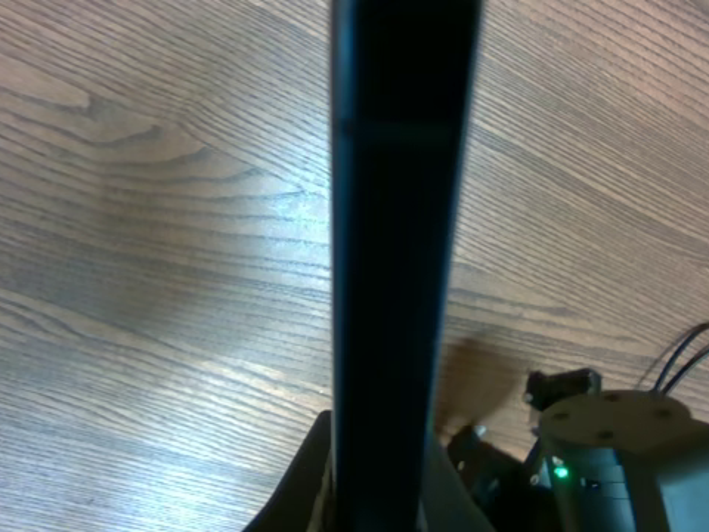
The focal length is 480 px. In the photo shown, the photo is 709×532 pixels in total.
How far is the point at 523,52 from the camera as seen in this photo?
33.9cm

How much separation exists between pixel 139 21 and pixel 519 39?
24.8 cm

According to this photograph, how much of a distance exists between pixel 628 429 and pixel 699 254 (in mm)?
306

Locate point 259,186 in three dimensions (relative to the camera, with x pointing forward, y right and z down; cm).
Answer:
(30.6, -6.1, -5.0)

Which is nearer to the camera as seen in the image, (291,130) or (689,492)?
(689,492)

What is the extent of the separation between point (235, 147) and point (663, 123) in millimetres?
333

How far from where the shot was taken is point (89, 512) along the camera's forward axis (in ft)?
1.017

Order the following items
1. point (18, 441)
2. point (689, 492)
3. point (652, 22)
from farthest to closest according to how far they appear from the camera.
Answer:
point (652, 22), point (18, 441), point (689, 492)

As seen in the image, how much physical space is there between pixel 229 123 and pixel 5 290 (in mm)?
164

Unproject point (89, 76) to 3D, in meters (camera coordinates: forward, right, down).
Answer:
(0.271, -0.151, -0.108)

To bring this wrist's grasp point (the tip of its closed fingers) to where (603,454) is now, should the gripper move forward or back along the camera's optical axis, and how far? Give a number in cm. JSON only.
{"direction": "forward", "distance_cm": 8.0}

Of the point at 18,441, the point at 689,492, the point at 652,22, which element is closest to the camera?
the point at 689,492

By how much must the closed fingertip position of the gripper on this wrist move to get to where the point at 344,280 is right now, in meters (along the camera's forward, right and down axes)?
(-0.048, 0.000, -0.033)

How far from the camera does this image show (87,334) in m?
0.293

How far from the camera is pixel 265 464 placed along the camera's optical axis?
0.337 m

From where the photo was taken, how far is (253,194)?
306 millimetres

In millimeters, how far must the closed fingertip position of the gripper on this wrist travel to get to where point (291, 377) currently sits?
244

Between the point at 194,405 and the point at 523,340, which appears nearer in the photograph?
the point at 194,405

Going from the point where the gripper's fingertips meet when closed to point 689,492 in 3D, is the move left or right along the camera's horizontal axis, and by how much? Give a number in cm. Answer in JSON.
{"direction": "right", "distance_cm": 11.1}

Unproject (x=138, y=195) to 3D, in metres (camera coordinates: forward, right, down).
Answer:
(0.288, -0.130, -0.042)

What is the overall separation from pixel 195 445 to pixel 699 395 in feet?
1.444

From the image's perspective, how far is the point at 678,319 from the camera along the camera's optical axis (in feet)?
1.368

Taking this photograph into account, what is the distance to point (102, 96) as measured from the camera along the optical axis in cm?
27.5

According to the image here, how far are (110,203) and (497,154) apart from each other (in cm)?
25.9

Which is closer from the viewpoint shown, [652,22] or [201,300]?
[201,300]

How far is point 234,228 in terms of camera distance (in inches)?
12.03

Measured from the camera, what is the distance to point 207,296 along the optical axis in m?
0.308
